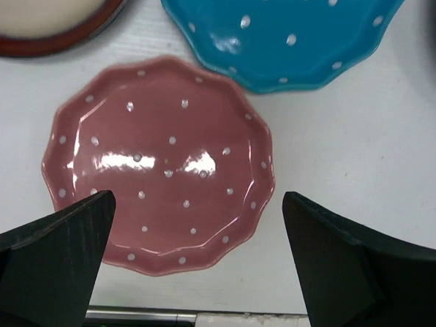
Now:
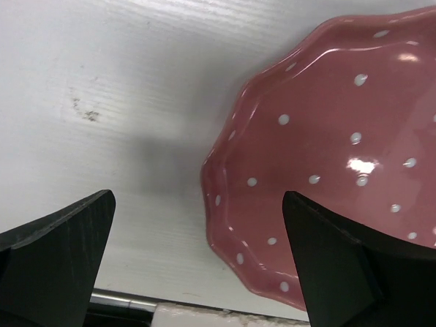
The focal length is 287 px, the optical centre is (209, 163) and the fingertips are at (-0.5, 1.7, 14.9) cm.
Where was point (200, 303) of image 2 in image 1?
[226, 309]
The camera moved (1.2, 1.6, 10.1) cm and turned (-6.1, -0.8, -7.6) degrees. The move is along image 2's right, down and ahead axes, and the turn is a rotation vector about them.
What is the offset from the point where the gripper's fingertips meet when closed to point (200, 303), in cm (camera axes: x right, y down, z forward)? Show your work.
Same point in image 1: (226, 309)
Lens distortion: small
With the camera's turn undone = (226, 309) rotated by (6.1, 0.8, 7.6) degrees = (213, 274)
Parallax in y = 274 - 303 = -29 px
Pixels from centre = 274 - 163 = 111 px
Depth = (focal length × move down - pixels from centre × move ahead) / parallax = (287 × 1.6 - 111 × 10.1) / (-29) = (459.2 - 1121.1) / (-29) = -661.9 / (-29) = 22.8 cm
Right of the camera = (x - centre x) × depth / focal length = (200 - 209) × 22.8 / 287 = -0.7 cm
Down from the camera = (y - centre y) × depth / focal length = (303 - 163) × 22.8 / 287 = 11.1 cm
From the fingertips = (right, down, depth) - fingertips = (-0.7, 11.1, 22.8) - (-0.5, 1.7, 14.9) = (-0.2, 9.4, 7.9) cm
Is that point where the fingertips would close? no
